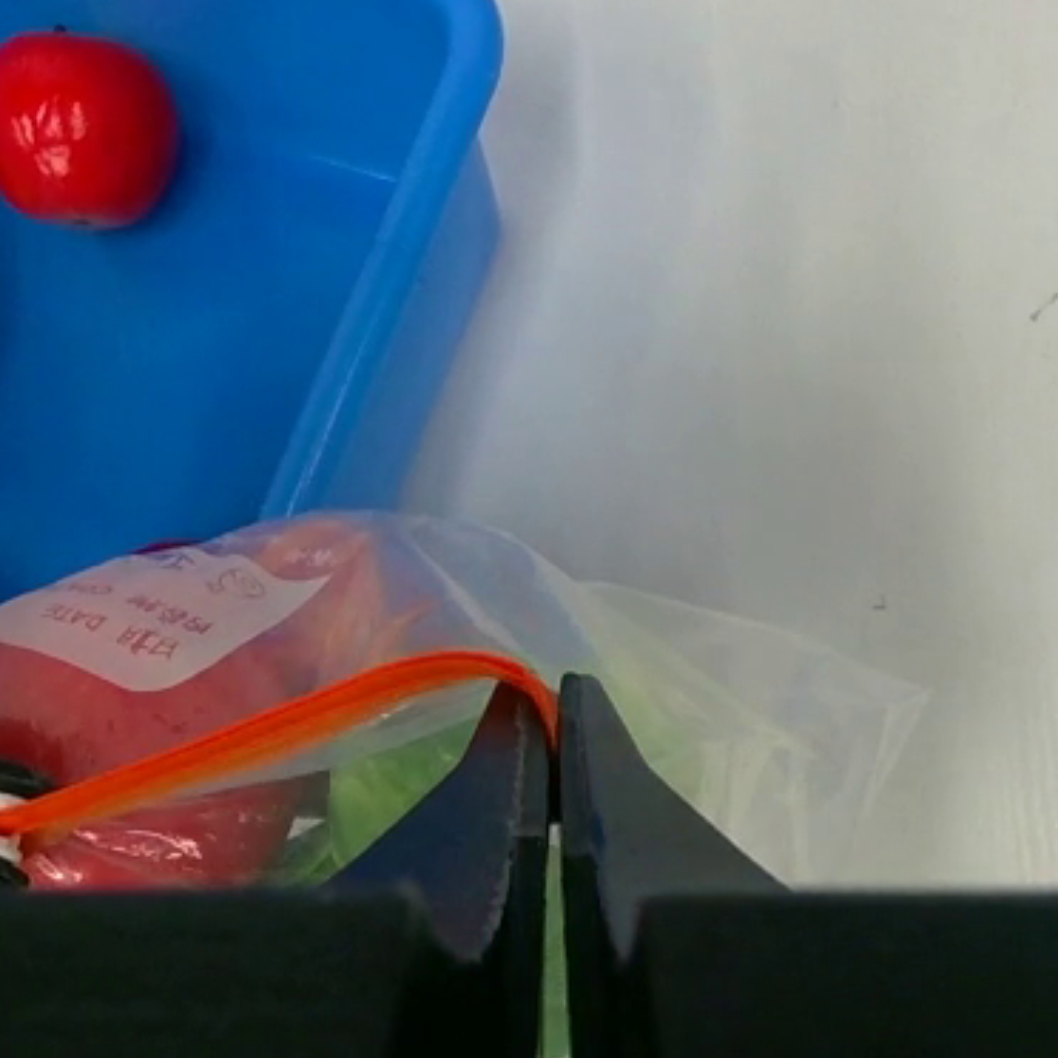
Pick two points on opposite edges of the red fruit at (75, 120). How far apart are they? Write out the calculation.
True span: about 7.1 cm
Opposite edges: (62, 219), (87, 39)
Span in the image = sqrt((87 - 62)^2 + (219 - 39)^2) = 182 px
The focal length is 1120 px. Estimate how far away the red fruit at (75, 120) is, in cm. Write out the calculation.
Distance from the camera = focal length * true span / span in the image = 1120 * 7.1 / 182 = 43.7 cm
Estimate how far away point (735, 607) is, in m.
0.420
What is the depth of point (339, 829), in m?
0.198
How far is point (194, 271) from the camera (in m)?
0.493
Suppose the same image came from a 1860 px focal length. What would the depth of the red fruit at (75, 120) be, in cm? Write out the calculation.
Distance from the camera = focal length * true span / span in the image = 1860 * 7.1 / 182 = 72.6 cm
